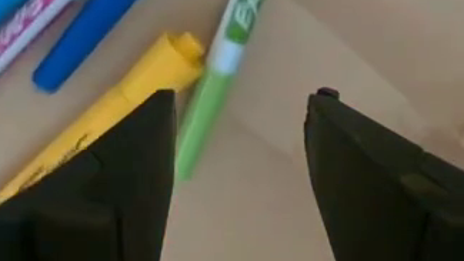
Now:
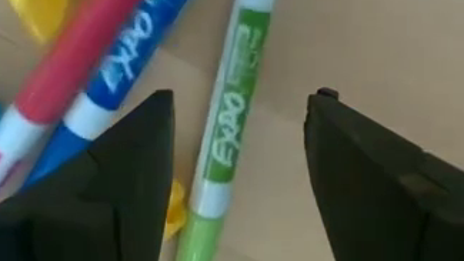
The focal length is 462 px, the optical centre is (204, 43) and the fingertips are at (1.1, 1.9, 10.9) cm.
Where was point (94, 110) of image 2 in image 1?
out of view
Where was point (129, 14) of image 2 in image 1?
out of view
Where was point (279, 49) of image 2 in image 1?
out of view
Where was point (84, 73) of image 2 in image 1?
out of view
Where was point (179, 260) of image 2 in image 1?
[189, 111]
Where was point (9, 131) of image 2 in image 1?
out of view
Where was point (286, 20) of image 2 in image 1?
out of view
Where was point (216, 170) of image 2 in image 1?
[235, 31]
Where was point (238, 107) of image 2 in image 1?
out of view
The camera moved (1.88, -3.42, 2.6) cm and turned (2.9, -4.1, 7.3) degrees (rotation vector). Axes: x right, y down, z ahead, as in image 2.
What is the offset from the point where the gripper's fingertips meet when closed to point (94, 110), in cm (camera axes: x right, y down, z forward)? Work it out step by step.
In image 1: out of view, so can't triangulate
Estimated depth ≈ 12.2 cm
Right of the camera = (x - centre x) * depth / focal length = (94 - 204) * 12.2 / 462 = -2.9 cm
Down from the camera = (y - centre y) * depth / focal length = (110 - 43) * 12.2 / 462 = 1.8 cm
Offset = (right, down, depth) - fingertips = (-2.9, 1.8, 12.2) - (1.1, 1.9, 10.9) = (-4.0, -0.1, 1.3) cm
Between the fingers? maybe
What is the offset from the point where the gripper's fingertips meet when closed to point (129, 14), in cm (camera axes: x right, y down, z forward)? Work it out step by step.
In image 1: out of view, so can't triangulate
Estimated depth ≈ 11.9 cm
Right of the camera = (x - centre x) * depth / focal length = (129 - 204) * 11.9 / 462 = -1.9 cm
Down from the camera = (y - centre y) * depth / focal length = (14 - 43) * 11.9 / 462 = -0.7 cm
Offset = (right, down, depth) - fingertips = (-1.9, -0.7, 11.9) - (1.1, 1.9, 10.9) = (-3.0, -2.6, 1.0) cm
Between the fingers? no
